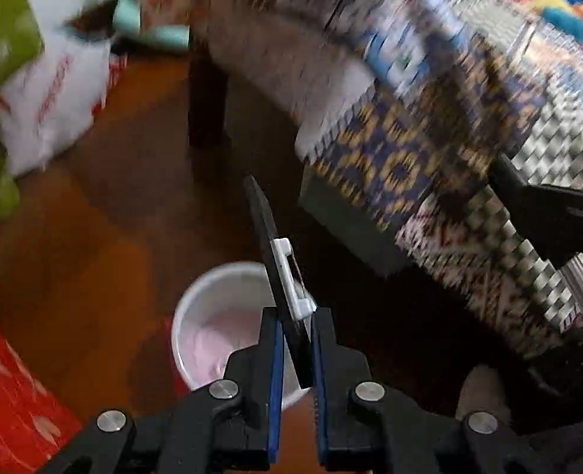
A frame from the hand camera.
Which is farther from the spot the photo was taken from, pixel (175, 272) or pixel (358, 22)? pixel (175, 272)
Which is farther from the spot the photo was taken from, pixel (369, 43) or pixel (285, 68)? pixel (285, 68)
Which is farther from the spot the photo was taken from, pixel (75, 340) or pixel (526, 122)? pixel (75, 340)
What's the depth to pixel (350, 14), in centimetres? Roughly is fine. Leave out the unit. 30
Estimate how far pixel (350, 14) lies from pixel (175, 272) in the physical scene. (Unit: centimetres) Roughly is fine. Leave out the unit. 50
